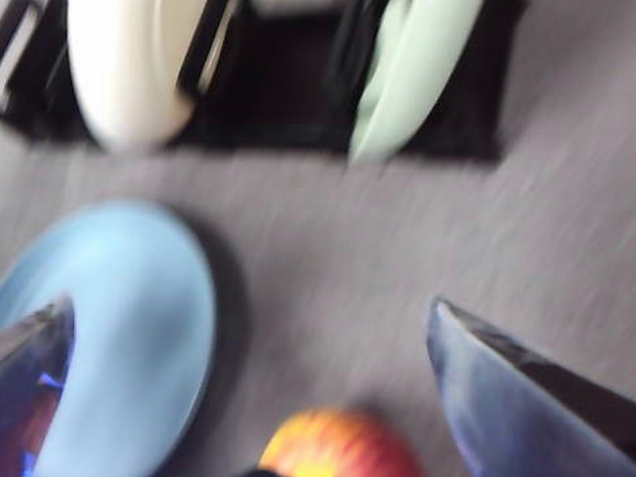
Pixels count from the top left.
pointing at the apple: required horizontal and vertical move
Use cm. Reply in plain English. -> I'd say 4.1 cm to the right and 11.5 cm down.
Could you estimate how far the blue plate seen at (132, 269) is from the fingertips of the gripper? Use cm. Reply in plain English. -> My estimate: 30.0 cm.
